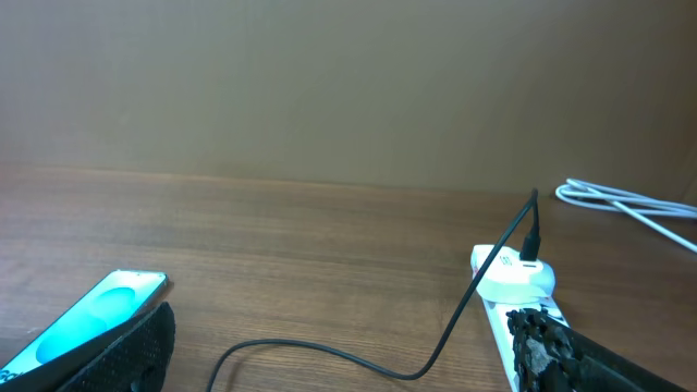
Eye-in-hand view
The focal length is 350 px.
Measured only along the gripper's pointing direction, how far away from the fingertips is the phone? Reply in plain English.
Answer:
The axial distance from the jaws to the phone is 21.3 centimetres.
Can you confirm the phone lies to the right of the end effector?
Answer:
no
